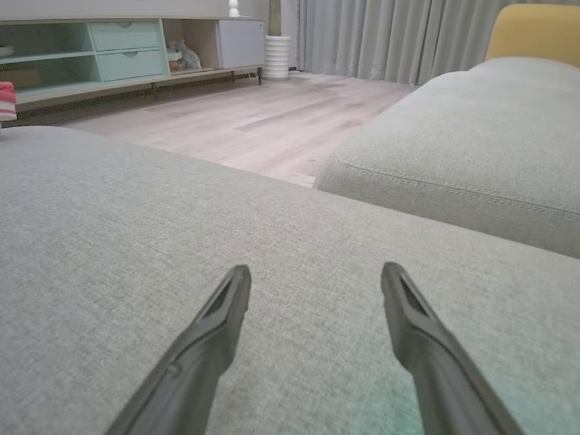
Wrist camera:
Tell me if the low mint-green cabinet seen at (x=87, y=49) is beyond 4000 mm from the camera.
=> No.
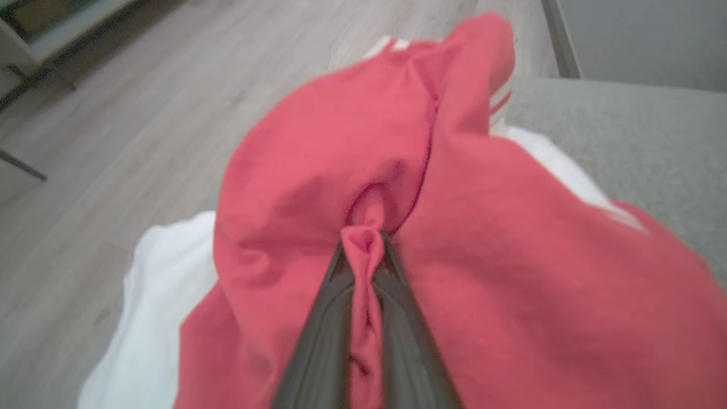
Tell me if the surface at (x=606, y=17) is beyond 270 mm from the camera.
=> Yes.
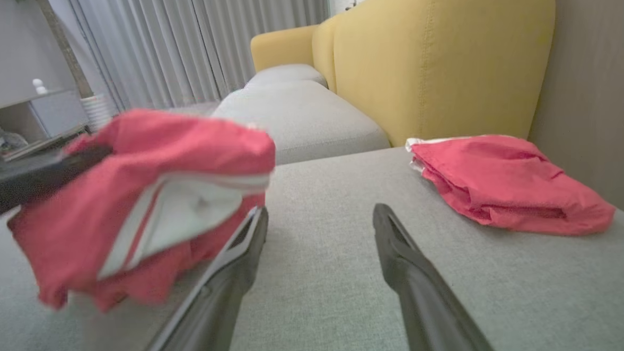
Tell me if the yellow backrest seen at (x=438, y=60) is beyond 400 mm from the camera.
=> Yes.
